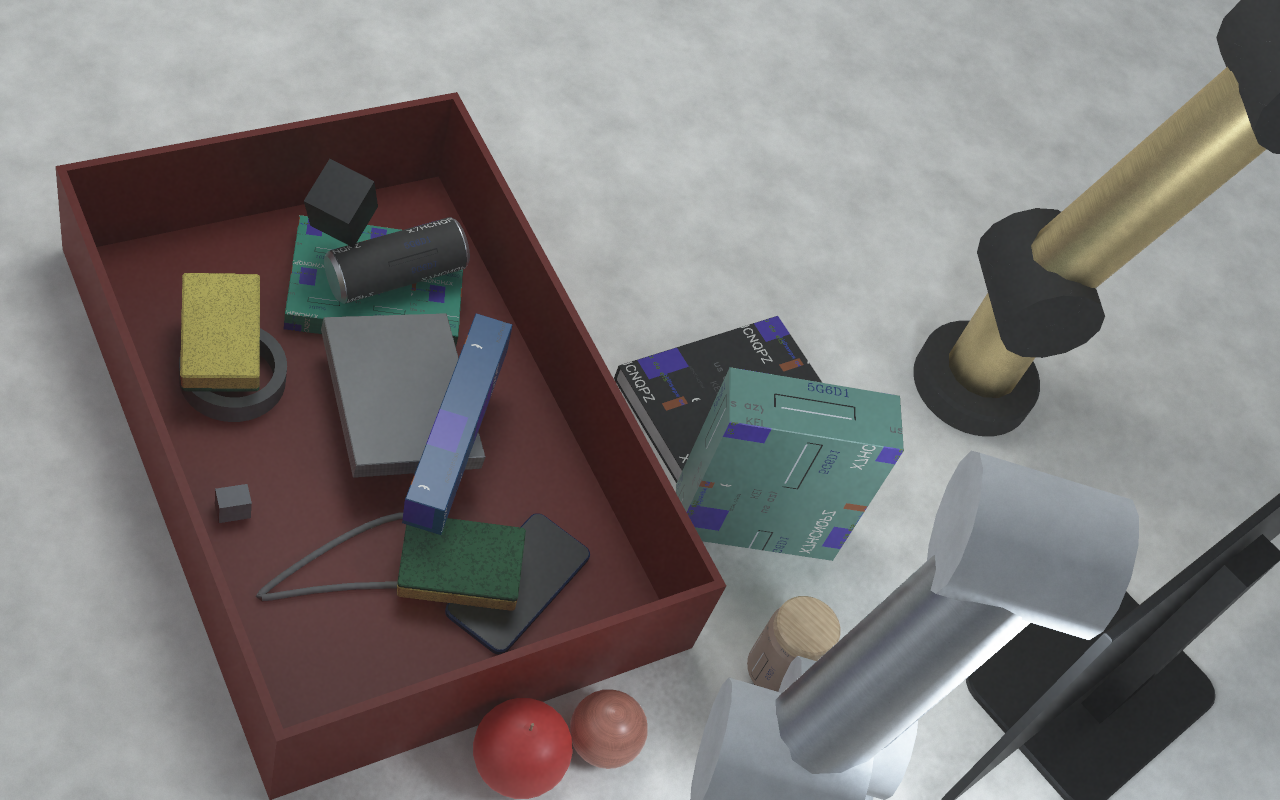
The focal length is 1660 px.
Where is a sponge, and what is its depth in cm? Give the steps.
Position in the image: (220, 332)
Endpoints: (220, 273), (220, 390)
Apparent span = 390 - 273 = 117 px
True span ≈ 11.3 cm
Distance from the camera = focal length * true span / apparent span = 1660 * 11.3 / 117 = 160.3 cm
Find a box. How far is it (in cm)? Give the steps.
Position in the image: (789, 463)
Endpoints: (692, 450), (882, 482)
Apparent span = sqrt((882 - 692)^2 + (482 - 450)^2) = 193 px
True span ≈ 17.6 cm
Distance from the camera = focal length * true span / apparent span = 1660 * 17.6 / 193 = 151.4 cm
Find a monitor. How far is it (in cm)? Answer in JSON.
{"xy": [1109, 712], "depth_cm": 154.1}
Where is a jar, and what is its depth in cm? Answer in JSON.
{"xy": [792, 639], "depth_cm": 143.8}
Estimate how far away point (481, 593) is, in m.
1.456
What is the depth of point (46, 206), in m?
1.639
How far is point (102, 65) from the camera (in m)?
1.759
